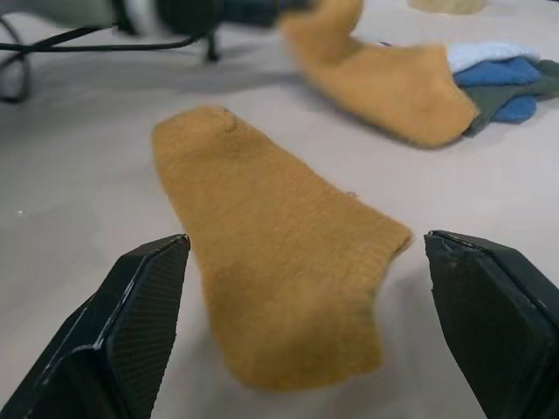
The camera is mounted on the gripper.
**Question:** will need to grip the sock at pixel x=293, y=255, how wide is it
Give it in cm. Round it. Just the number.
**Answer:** 8

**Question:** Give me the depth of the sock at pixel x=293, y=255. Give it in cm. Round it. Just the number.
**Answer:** 14

